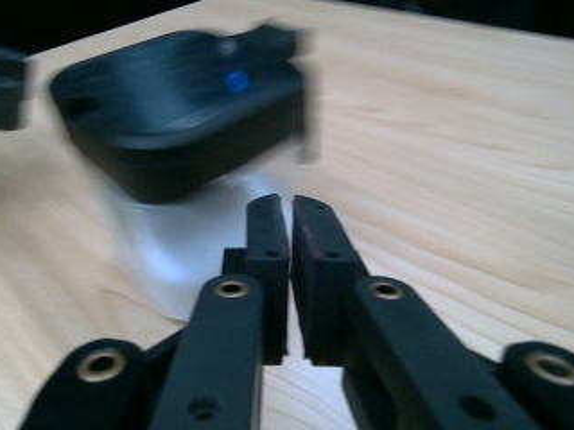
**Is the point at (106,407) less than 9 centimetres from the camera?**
yep

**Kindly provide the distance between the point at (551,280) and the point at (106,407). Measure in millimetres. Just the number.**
189

